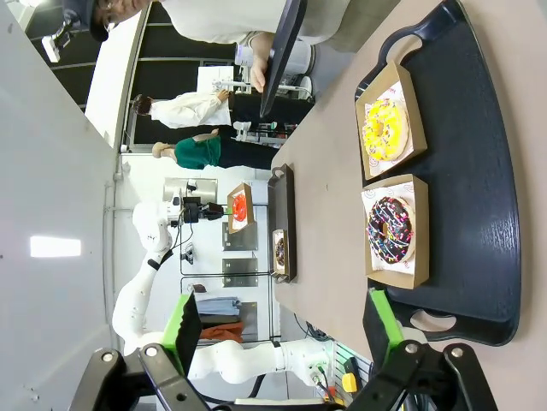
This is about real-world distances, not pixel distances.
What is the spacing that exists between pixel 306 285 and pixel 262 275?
364.2cm

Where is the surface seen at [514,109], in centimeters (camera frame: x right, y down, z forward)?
(23.6, -10.3, 23.4)

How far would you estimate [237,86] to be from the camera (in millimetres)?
3158

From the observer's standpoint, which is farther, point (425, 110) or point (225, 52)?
point (225, 52)

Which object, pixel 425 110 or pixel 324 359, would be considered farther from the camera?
pixel 324 359

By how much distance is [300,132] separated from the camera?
2.967 feet

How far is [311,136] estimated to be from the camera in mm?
808

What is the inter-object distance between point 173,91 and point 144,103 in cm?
241.9

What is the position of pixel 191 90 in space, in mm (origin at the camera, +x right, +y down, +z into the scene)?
(-1408, -1999, 4696)

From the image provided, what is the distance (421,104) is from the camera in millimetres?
376

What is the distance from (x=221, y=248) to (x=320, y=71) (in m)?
2.716

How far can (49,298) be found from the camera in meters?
2.193

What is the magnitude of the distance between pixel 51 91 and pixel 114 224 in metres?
2.331

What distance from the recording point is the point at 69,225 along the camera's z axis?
2752mm

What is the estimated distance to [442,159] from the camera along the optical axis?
13.49 inches

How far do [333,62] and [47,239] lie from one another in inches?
118.74

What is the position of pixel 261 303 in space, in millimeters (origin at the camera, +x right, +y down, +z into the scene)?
(-241, 1312, 4351)

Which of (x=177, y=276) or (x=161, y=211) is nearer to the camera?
(x=161, y=211)

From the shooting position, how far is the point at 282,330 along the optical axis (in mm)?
4250

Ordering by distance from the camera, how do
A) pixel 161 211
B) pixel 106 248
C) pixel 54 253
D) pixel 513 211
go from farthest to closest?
pixel 106 248 → pixel 54 253 → pixel 161 211 → pixel 513 211

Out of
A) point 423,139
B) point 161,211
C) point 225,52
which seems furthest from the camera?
point 225,52

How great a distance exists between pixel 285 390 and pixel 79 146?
14.006ft

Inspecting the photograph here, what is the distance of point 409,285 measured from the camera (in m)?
0.361
